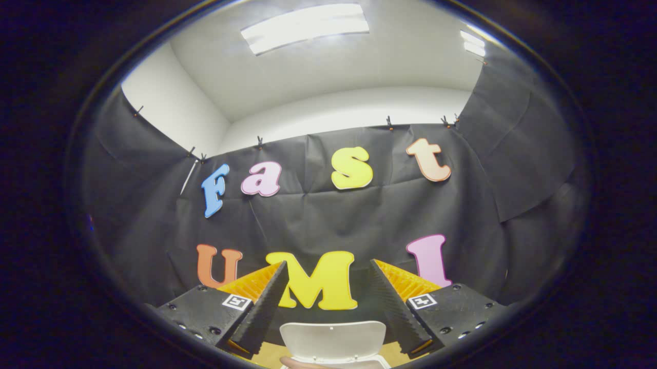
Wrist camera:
- Give the depth of the spot at <356, 227> relative to the camera.
- 606 millimeters
- The spot at <210, 170> and the spot at <349, 73>: distance?
- 1682 millimeters
- What's the depth of the spot at <347, 107> in this frame?
- 1226 millimeters
